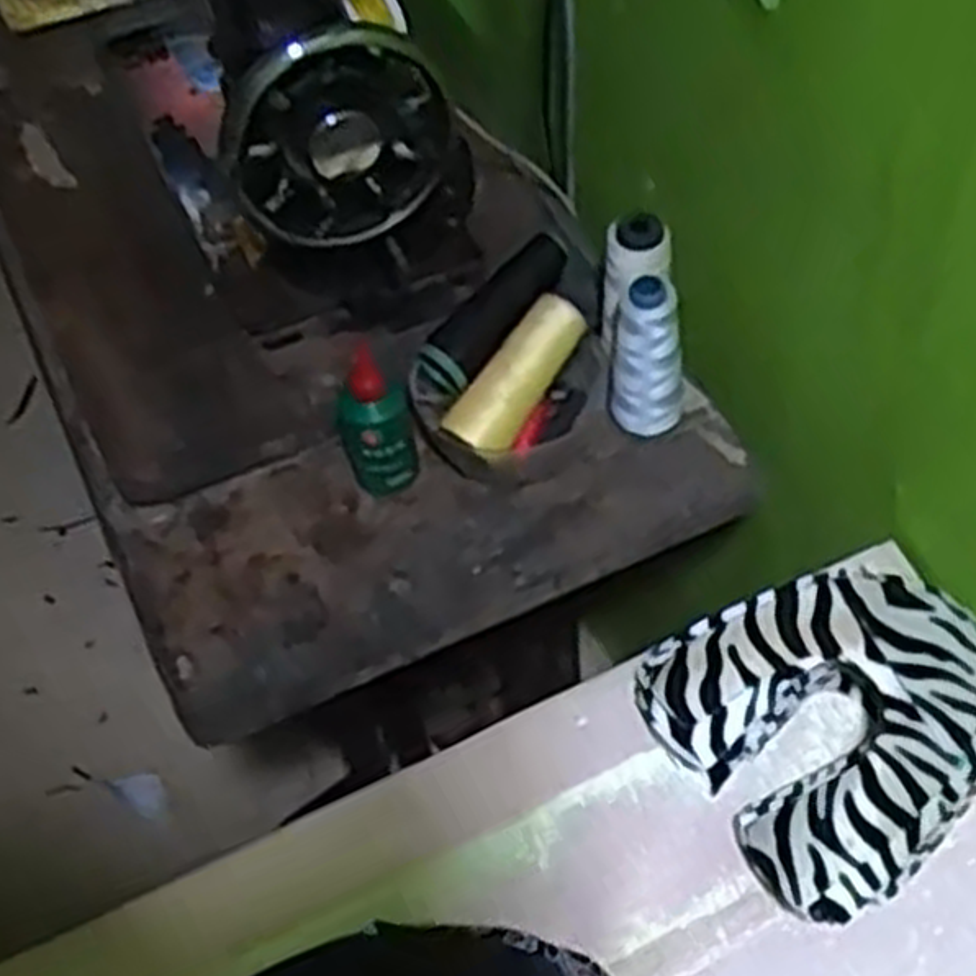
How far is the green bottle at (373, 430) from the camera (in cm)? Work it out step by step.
Edge pixels: (355, 349), (396, 493)
True span: about 9.2 cm
Span in pixels = sqrt((396 - 355)^2 + (493 - 349)^2) = 150 px
Focal length: about 1280 px
Depth = focal length * true span / span in pixels = 1280 * 9.2 / 150 = 78.5 cm
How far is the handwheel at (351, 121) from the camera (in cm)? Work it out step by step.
Edge pixels: (220, 138), (455, 138)
True span: about 13.9 cm
Span in pixels = 455 - 220 = 235 px
Depth = focal length * true span / span in pixels = 1280 * 13.9 / 235 = 75.7 cm
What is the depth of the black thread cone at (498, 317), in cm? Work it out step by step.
Edge pixels: (555, 239), (417, 394)
True span: about 13.2 cm
Span in pixels = sqrt((555 - 417)^2 + (394 - 239)^2) = 208 px
Depth = focal length * true span / span in pixels = 1280 * 13.2 / 208 = 81.2 cm
